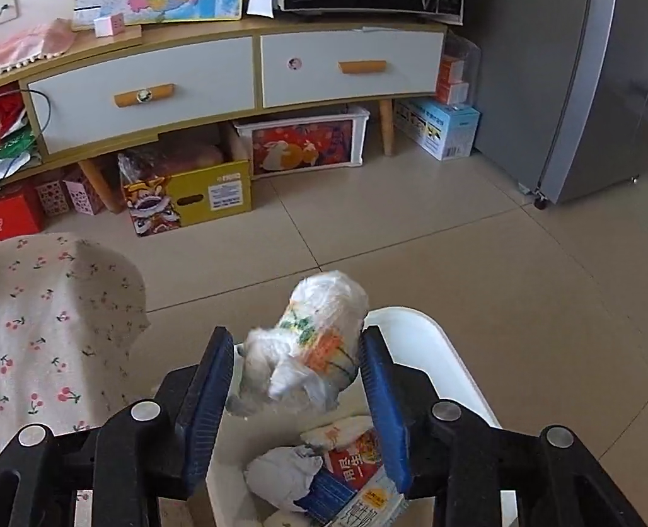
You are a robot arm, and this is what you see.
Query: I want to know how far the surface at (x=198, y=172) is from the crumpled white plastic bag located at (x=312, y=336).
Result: about 28.8 in
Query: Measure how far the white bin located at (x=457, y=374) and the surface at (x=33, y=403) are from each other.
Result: about 13.3 in
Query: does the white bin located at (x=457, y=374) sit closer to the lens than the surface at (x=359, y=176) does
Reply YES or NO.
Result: YES
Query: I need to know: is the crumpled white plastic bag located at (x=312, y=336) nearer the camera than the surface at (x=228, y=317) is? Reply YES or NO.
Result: YES
